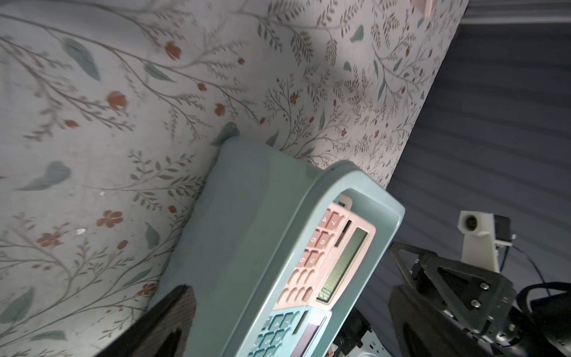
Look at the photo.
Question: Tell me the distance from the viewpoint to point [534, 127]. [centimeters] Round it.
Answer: 47 centimeters

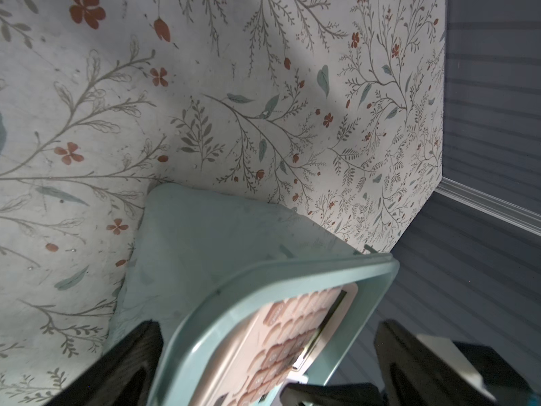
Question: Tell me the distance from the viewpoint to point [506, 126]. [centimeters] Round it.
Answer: 47 centimeters

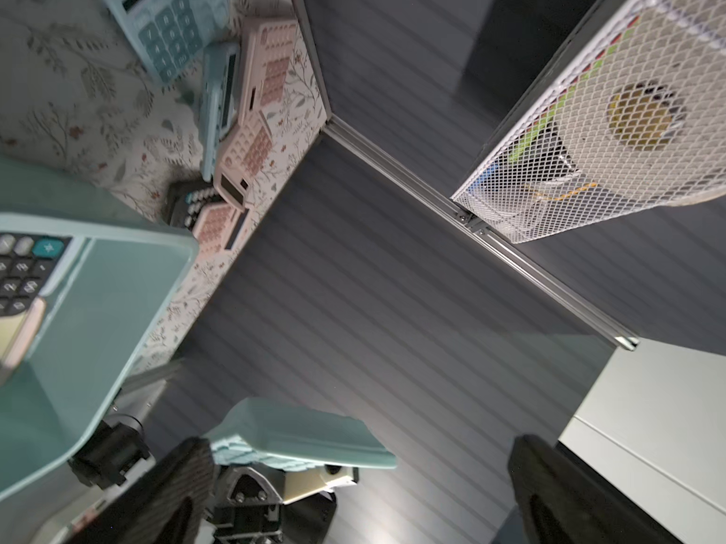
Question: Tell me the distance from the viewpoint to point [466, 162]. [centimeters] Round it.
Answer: 61 centimeters

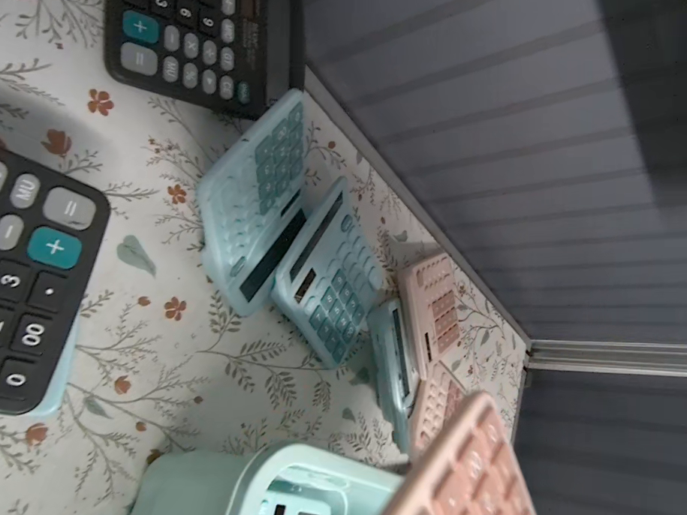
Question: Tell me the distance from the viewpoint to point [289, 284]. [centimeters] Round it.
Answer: 44 centimeters

